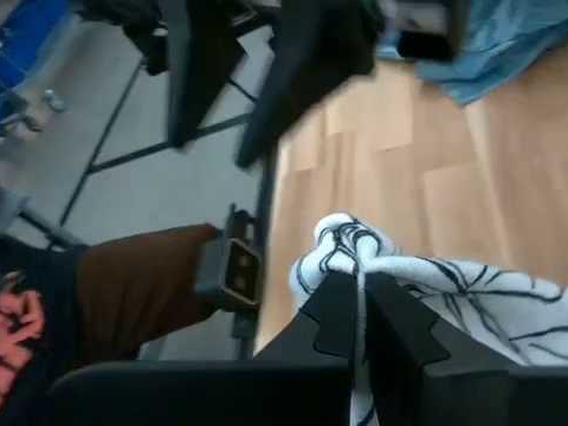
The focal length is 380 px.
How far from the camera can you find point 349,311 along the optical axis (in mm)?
75

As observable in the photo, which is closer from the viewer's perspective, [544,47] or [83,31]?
[544,47]

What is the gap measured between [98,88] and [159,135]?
1300mm

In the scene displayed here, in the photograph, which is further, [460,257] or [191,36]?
[460,257]

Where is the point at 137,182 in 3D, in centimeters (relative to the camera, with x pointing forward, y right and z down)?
(209.4, -75.8, -15.8)

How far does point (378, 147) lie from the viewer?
343mm

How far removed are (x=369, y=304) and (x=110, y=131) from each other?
2821 mm

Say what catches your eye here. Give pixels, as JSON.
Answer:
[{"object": "leaf-patterned garment", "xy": [342, 241]}]

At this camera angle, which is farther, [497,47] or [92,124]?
[92,124]

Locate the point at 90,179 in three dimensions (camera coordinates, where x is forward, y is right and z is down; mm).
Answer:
(2383, -1135, -199)

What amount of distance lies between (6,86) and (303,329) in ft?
12.475

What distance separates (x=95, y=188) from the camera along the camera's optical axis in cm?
229.3

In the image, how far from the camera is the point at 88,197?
2.280 m

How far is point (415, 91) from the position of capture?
1.172ft

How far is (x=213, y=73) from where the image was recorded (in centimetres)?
20.4

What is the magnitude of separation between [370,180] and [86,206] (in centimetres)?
222.4

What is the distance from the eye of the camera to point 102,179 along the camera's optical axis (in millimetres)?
2316

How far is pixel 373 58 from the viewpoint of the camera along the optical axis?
180 millimetres
